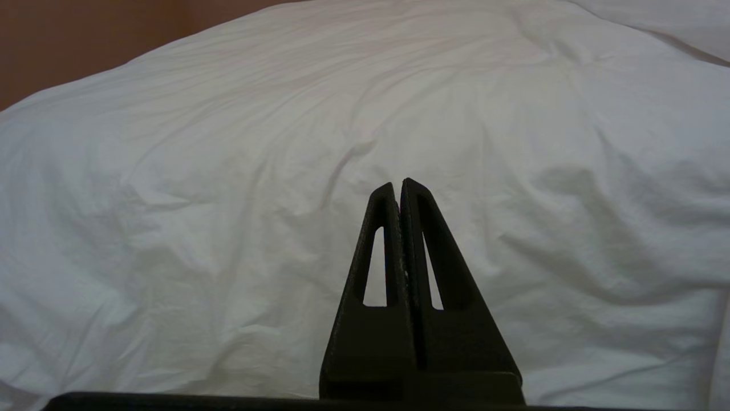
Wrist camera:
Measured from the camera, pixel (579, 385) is 0.482 m away.
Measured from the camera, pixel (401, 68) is 0.601 m away.
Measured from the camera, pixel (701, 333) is 0.437 m away.
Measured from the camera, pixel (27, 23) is 1.426 m away.
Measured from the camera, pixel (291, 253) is 0.452 m away.
